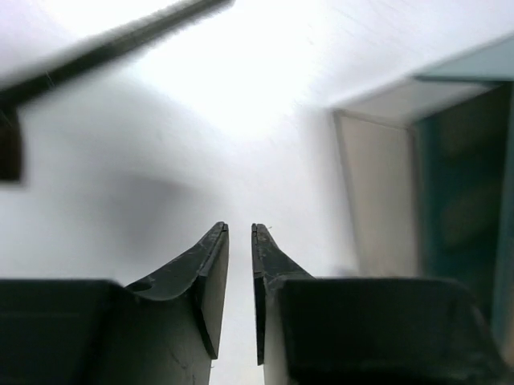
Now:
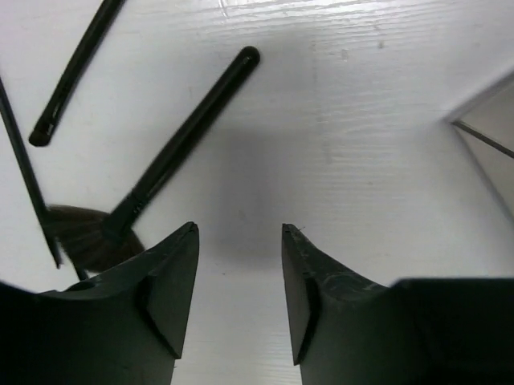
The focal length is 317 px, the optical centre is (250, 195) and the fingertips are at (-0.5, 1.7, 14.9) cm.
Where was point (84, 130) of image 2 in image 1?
out of view
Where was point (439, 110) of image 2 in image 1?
[327, 101]
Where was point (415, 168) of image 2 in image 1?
[303, 144]
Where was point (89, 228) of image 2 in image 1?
out of view
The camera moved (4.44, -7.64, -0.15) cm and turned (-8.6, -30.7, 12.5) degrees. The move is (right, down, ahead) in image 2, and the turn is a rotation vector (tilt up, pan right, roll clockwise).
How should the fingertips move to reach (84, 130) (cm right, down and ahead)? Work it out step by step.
In image 1: out of view, so can't triangulate
Depth by eye ≈ 18.5 cm
Right of the camera ≈ -9.8 cm
Down from the camera ≈ -3.9 cm
Offset = (right, down, depth) - fingertips = (-9.8, -3.9, 18.5) - (-0.5, 1.7, 14.9) = (-9.3, -5.6, 3.6) cm
Is that point where the fingertips would close? no
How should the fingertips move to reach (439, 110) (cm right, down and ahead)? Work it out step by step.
In image 1: (327, 101)
Lens distortion: small
With the camera's turn undone = (327, 101) rotated by (8.6, 30.7, -12.5) degrees = (531, -43)
Disparity in y = -43 - 110 = -153 px
Pixels from centre = -43 - 195 = -238 px
Depth = (focal length × move down - pixels from centre × move ahead) / disparity = (317 × (-7.64) - (-238) × (-0.15)) / (-153) = (-2421.88 - 35.7) / (-153) = -2457.58 / (-153) = 16.1 cm
Right of the camera = (x - centre x) × depth / focal length = (439 - 250) × 16.1 / 317 = 9.6 cm
Down from the camera = (y - centre y) × depth / focal length = (110 - 195) × 16.1 / 317 = -4.3 cm
Offset = (right, down, depth) - fingertips = (9.6, -4.3, 16.1) - (-0.5, 1.7, 14.9) = (10.1, -6.0, 1.2) cm
Is that point where the fingertips would close? no
